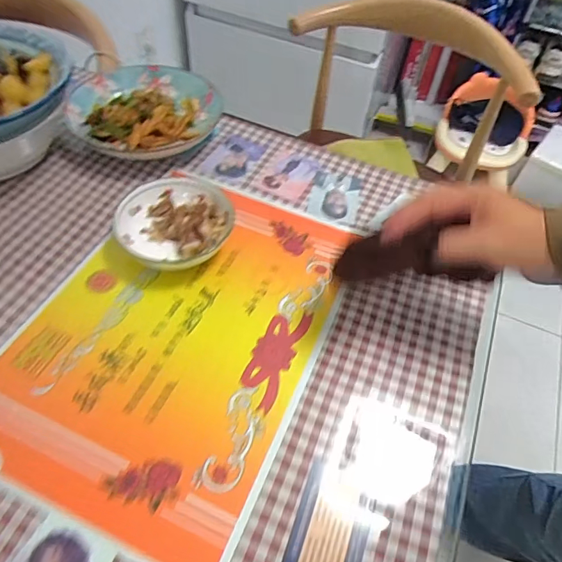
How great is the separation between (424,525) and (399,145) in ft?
3.009

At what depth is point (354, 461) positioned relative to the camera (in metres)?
0.358

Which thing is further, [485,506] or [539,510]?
[485,506]

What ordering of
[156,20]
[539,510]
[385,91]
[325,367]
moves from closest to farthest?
[325,367] < [539,510] < [156,20] < [385,91]

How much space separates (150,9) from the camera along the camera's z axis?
1.664 metres

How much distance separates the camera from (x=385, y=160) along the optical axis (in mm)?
1076

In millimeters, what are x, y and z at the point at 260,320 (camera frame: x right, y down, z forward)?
(-20, 39, 433)

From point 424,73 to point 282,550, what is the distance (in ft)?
6.017

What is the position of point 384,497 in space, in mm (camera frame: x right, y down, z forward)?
(82, 171, 344)

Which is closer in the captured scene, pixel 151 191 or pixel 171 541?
pixel 171 541

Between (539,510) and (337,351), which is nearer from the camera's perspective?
(337,351)

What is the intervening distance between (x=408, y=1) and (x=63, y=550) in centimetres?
102.8

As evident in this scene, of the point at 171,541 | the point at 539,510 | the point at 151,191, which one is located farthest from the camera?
the point at 539,510

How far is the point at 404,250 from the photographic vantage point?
371 millimetres

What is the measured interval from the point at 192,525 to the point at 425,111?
72.86 inches

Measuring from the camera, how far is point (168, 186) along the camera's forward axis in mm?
494

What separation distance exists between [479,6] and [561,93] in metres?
0.435

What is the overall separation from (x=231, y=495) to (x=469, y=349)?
262mm

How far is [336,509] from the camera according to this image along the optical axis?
338 millimetres

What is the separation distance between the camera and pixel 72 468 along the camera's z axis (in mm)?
339

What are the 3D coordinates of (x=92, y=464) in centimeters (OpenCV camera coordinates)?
(-14.8, 14.4, 34.1)

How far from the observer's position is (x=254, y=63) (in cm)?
168.9

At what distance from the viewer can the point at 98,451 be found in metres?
0.347
